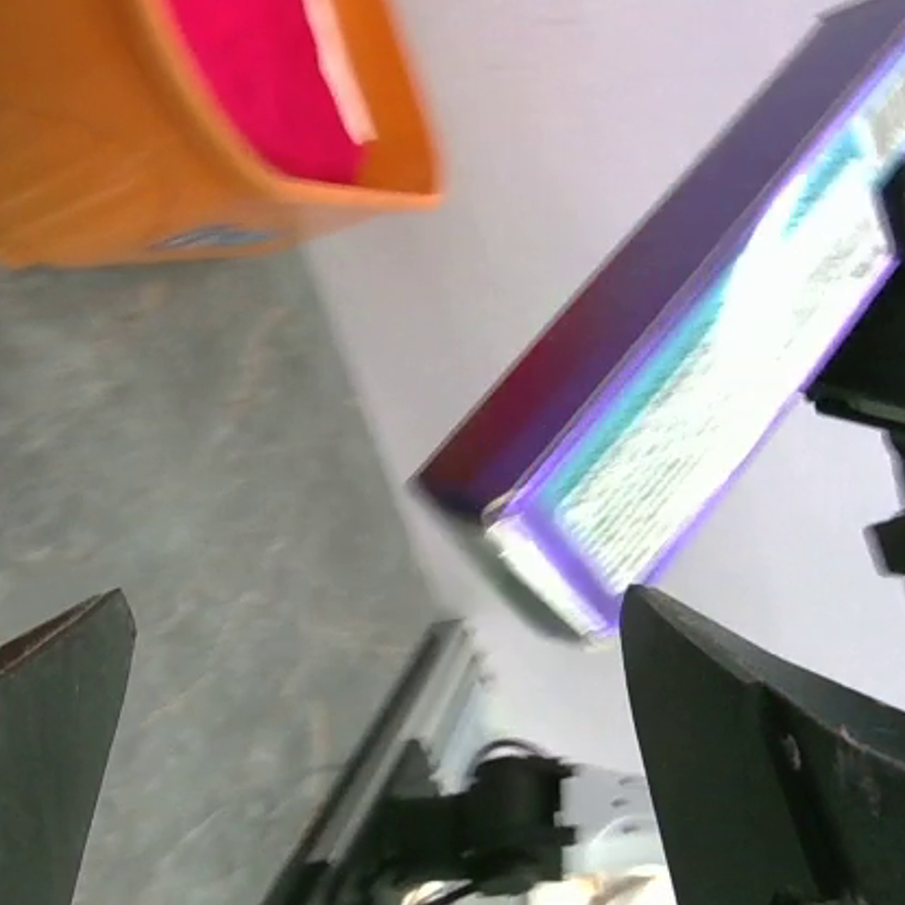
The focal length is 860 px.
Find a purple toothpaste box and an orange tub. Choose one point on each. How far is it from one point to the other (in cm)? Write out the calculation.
Purple toothpaste box: at (576, 476), depth ≈ 17.5 cm
Orange tub: at (77, 138), depth ≈ 37.3 cm
Offset across the image ≈ 23.2 cm
Depth offset = 37.3 - 17.5 = 19.8 cm
Total distance = √(offset across the image² + depth offset²) = √(23.2² + 19.8²) = 30.5 cm
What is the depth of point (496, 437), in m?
0.186
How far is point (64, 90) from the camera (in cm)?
36.0
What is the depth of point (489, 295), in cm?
79.9
